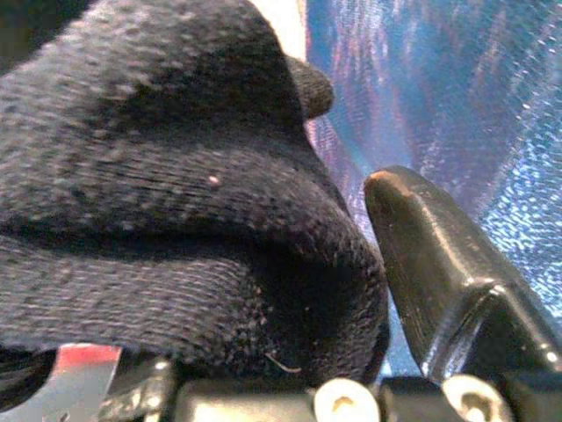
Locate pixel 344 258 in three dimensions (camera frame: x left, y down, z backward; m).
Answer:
(-0.011, 0.009, -0.063)

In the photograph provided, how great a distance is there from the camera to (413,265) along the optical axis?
0.224 feet

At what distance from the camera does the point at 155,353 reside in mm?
52

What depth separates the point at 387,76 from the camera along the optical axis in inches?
8.18

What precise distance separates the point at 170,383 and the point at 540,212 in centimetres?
14.6

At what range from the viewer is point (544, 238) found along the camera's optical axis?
5.48 inches

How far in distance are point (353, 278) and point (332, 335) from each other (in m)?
0.01

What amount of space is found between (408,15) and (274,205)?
0.544ft

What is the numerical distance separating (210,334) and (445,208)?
0.159ft

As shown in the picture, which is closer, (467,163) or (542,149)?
(542,149)

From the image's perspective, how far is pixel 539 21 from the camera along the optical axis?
0.11 meters

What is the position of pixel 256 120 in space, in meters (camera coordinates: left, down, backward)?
(0.004, -0.015, -0.061)

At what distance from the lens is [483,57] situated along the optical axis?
5.41 inches

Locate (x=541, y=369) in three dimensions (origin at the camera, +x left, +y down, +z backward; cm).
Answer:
(-4.0, 2.5, -5.4)

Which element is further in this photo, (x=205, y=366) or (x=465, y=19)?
(x=465, y=19)

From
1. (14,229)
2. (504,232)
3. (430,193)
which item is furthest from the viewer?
(504,232)

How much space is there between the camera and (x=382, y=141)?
0.23 m

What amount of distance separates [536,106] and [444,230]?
0.09m

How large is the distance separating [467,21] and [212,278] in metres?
0.15

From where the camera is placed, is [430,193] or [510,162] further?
[510,162]

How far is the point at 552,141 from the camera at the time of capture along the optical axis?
0.12 m

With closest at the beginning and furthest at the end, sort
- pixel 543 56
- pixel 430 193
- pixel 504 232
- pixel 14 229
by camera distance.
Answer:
pixel 14 229 → pixel 430 193 → pixel 543 56 → pixel 504 232

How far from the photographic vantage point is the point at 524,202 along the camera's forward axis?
0.14 meters
